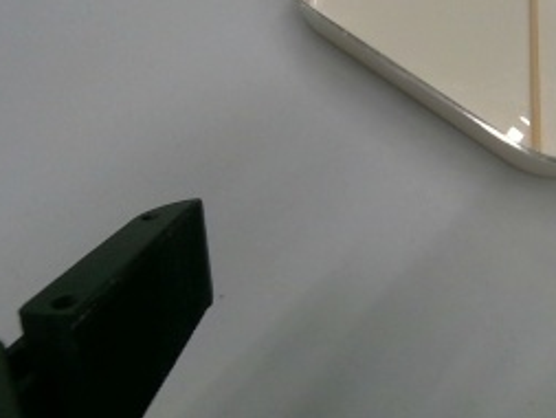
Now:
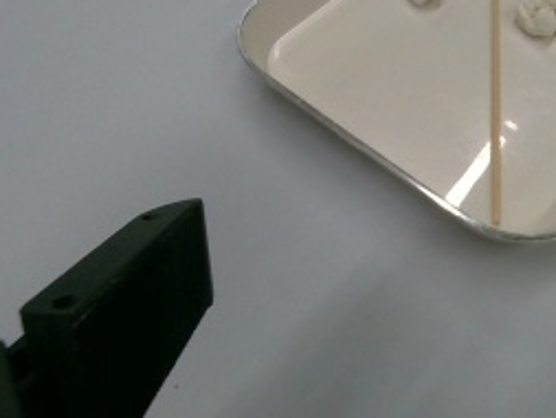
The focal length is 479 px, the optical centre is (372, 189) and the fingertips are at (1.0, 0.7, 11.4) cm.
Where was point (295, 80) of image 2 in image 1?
[338, 22]
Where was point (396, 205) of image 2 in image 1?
[436, 141]
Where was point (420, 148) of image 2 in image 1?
[462, 87]
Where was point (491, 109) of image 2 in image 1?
[529, 56]
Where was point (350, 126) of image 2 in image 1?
[394, 58]
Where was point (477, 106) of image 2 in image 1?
[516, 54]
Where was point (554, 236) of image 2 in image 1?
out of view
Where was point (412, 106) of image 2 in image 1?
[452, 50]
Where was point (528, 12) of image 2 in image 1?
out of view
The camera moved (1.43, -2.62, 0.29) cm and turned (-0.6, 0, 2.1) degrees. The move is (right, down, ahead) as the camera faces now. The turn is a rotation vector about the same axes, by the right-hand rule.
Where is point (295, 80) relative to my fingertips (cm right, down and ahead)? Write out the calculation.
In image 1: (338, 22)
Lens distortion: small
Corrected for the turn = (338, 22) rotated by (0.6, 0, -2.1) degrees = (332, 18)
Parallax in y = 18 - 80 = -62 px
Pixels from centre = 18 - 189 = -171 px
Depth = (focal length * move down - pixels from centre * move ahead) / parallax = (479 * (-2.62) - (-171) * 0.29) / (-62) = (-1254.98 - (-49.59)) / (-62) = -1205.39 / (-62) = 19.4 cm
Right of the camera = (x - centre x) * depth / focal length = (295 - 372) * 19.4 / 479 = -3.1 cm
Down from the camera = (y - centre y) * depth / focal length = (80 - 189) * 19.4 / 479 = -4.4 cm
Offset = (right, down, depth) - fingertips = (-3.1, -4.4, 19.4) - (1.0, 0.7, 11.4) = (-4.1, -5.1, 8.0) cm
Between the fingers? no
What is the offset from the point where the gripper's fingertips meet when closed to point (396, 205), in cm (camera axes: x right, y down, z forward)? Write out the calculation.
In image 1: (436, 141)
Lens distortion: small
Corrected for the turn = (436, 141) rotated by (0.6, 0, -2.1) degrees = (434, 134)
Parallax in y = 134 - 205 = -71 px
Pixels from centre = 134 - 189 = -55 px
Depth = (focal length * move down - pixels from centre * move ahead) / parallax = (479 * (-2.62) - (-55) * 0.29) / (-71) = (-1254.98 - (-15.95)) / (-71) = -1239.03 / (-71) = 17.5 cm
Right of the camera = (x - centre x) * depth / focal length = (396 - 372) * 17.5 / 479 = 0.9 cm
Down from the camera = (y - centre y) * depth / focal length = (205 - 189) * 17.5 / 479 = 0.6 cm
Offset = (right, down, depth) - fingertips = (0.9, 0.6, 17.5) - (1.0, 0.7, 11.4) = (-0.1, -0.1, 6.1) cm
Between the fingers? no
